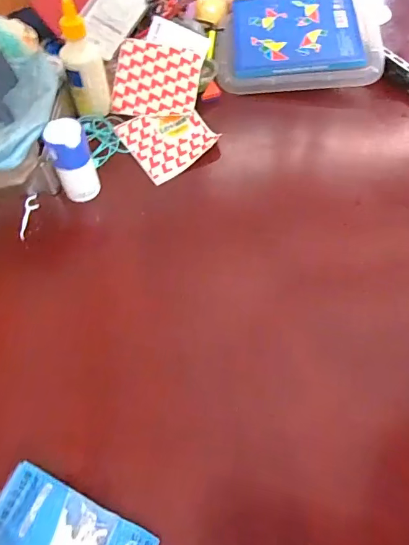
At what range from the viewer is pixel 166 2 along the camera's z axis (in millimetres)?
706

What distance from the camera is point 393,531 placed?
42.6 centimetres

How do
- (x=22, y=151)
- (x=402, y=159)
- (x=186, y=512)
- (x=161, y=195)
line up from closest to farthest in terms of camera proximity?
(x=186, y=512)
(x=22, y=151)
(x=161, y=195)
(x=402, y=159)

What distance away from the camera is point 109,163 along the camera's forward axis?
24.16 inches

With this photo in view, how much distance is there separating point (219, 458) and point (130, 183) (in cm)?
37.4

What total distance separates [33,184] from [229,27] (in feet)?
1.502

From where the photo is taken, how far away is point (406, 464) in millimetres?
476

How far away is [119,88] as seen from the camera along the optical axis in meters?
0.657

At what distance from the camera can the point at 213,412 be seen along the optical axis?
1.673 ft

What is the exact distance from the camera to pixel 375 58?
2.154ft

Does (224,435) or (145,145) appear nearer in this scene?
(224,435)

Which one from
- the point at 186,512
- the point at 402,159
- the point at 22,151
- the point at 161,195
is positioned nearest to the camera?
the point at 186,512

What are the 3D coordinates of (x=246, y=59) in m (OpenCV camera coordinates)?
(0.075, -0.387, 0.686)

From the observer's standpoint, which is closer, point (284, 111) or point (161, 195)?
point (161, 195)

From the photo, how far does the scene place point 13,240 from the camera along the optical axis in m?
0.568

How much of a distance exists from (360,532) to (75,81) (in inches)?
26.03

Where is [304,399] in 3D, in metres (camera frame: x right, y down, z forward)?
(0.125, 0.149, 0.534)

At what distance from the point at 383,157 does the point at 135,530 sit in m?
0.643

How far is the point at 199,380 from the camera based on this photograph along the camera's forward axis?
0.532 m

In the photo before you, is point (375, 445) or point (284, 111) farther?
point (284, 111)

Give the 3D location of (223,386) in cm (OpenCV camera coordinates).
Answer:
(2.5, 13.1, 53.3)

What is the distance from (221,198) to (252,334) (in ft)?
0.675

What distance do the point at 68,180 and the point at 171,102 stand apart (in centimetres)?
21.8
